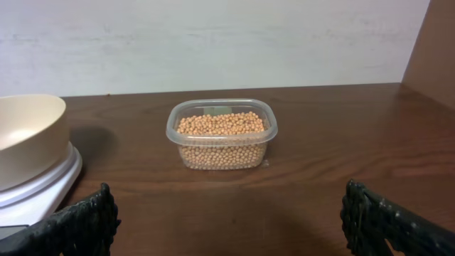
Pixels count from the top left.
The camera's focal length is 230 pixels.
is the bowl seen at (29, 146) on the gripper's right side
(A) No
(B) Yes
A
how far from the scale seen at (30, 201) are the gripper tips right now
(A) 30.1 cm
(B) 56.0 cm
A
How much does the wrist need to advance for the fingertips to be even with the bowl seen at (29, 146)?
(A) 26.7 cm
(B) 14.8 cm
B
